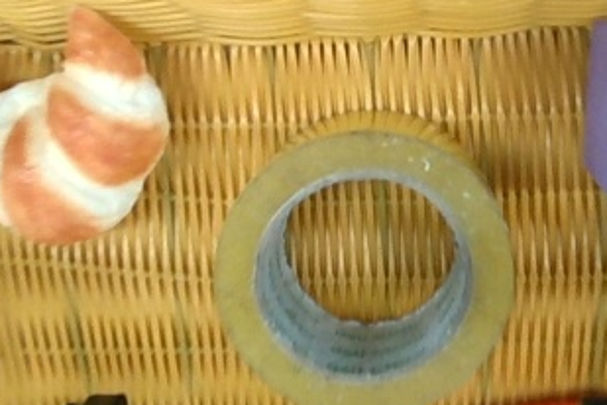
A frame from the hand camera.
Rotate the picture 90 degrees clockwise: which edge, top or bottom, is the croissant at 52,156 now closer to? top
With y measured upward from the image's bottom edge, is the y of the croissant at 52,156 greater than the y of the tape at 340,366? yes
Suppose the photo fades out column by column, beginning on the left. Is the croissant at 52,156 gone before the middle of the picture? yes
Does a band rising from the image's bottom edge touch the croissant at 52,156 before it touches the tape at 340,366? no
